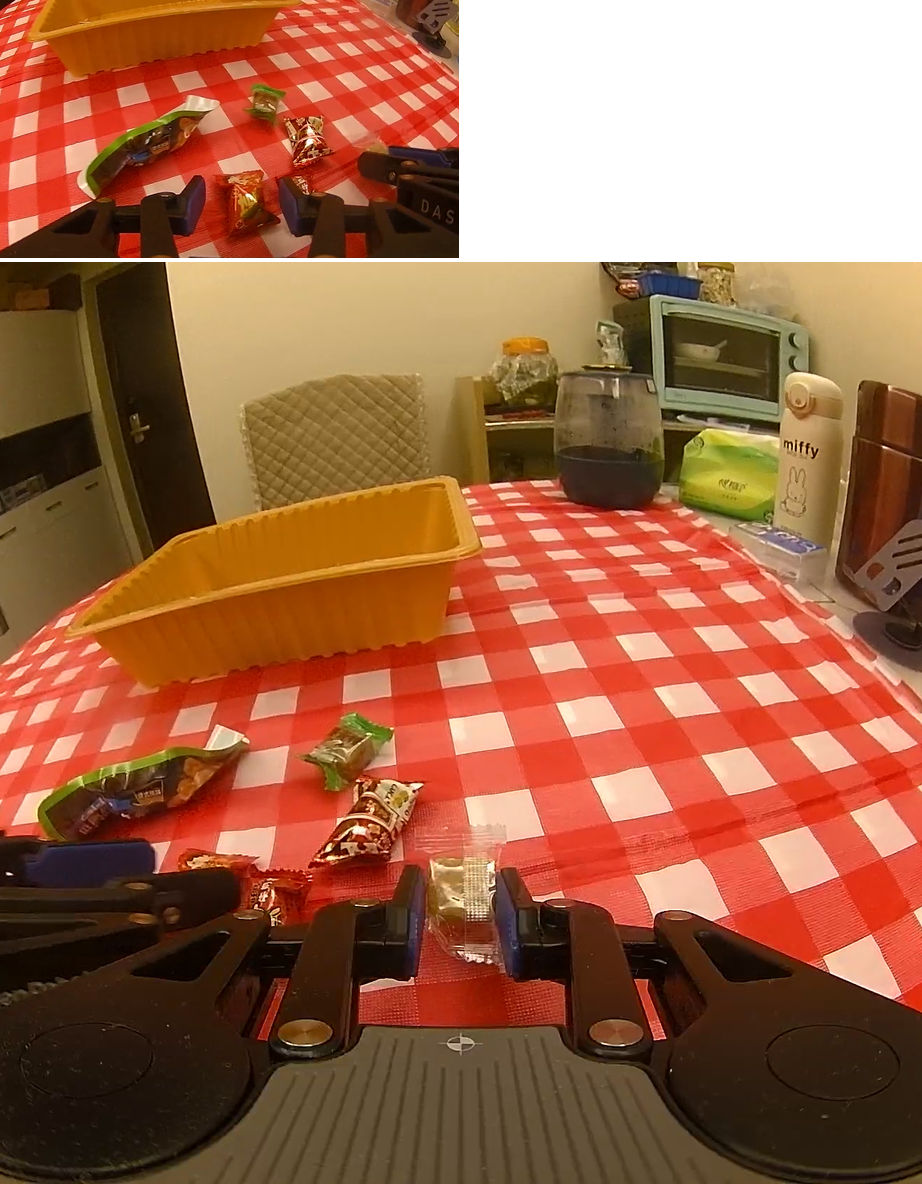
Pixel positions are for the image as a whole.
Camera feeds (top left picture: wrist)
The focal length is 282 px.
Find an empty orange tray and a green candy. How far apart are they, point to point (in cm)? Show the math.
Empty orange tray: pixel (161, 41), depth ≈ 26.8 cm
Green candy: pixel (264, 103), depth ≈ 23.7 cm
Gap across the image ≈ 11.9 cm
Depth gap = 26.8 − 23.7 = 3.1 cm
Straight-line distance = √(gap across the image² + depth gap²) = √(11.9² + 3.1²) = 12.3 cm
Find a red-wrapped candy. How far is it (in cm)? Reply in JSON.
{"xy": [247, 203], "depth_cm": 15.8}
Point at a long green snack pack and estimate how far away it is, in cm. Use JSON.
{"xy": [145, 145], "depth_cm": 17.9}
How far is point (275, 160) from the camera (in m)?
0.212
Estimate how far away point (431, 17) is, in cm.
40.3
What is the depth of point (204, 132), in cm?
22.6
